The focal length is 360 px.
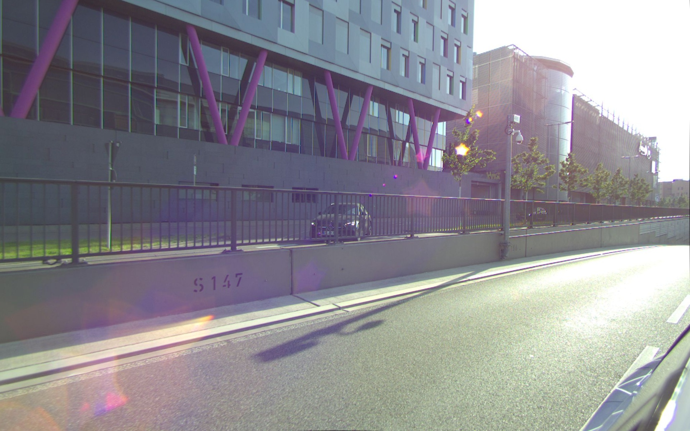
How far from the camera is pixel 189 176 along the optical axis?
21.9 meters

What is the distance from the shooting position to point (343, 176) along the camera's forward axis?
30.1 meters

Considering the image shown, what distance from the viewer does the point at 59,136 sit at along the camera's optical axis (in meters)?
17.8

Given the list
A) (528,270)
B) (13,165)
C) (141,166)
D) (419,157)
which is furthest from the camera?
(419,157)

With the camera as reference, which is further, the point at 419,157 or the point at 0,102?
the point at 419,157

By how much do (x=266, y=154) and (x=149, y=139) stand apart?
24.6ft

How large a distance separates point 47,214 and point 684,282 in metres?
24.1

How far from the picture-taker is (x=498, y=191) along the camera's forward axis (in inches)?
1992

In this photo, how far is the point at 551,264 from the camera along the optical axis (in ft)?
35.3

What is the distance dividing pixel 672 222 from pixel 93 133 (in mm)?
49290

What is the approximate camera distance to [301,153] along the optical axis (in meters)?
27.2

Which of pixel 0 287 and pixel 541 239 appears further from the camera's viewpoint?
pixel 541 239

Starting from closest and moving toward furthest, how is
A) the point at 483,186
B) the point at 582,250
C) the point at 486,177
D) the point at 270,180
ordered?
1. the point at 582,250
2. the point at 270,180
3. the point at 486,177
4. the point at 483,186

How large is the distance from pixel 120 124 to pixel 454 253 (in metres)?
20.0

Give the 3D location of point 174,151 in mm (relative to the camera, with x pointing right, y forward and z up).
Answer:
(-9887, 21238, 3465)

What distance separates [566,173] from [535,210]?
83.2 feet

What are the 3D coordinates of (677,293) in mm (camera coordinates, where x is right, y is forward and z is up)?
(6585, 6976, -1547)

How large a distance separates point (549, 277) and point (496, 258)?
261 centimetres

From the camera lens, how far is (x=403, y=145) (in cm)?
4295

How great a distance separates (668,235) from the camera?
1347 inches

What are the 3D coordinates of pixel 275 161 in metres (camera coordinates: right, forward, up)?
(-4.70, 25.78, 3.50)

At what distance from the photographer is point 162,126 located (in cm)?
2207

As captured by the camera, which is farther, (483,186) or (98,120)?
(483,186)
